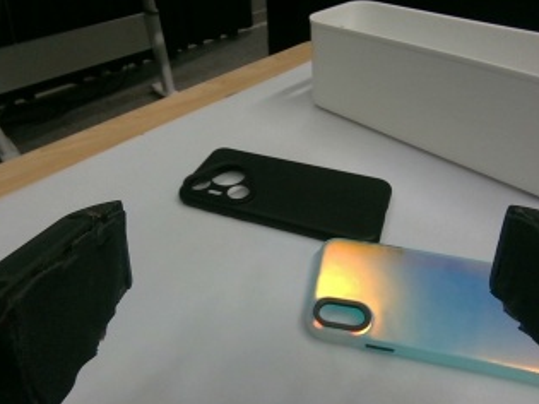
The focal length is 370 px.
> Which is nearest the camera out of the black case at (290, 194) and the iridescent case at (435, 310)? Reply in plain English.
Should be the iridescent case.
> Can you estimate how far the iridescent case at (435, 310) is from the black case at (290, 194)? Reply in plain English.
13.5 cm
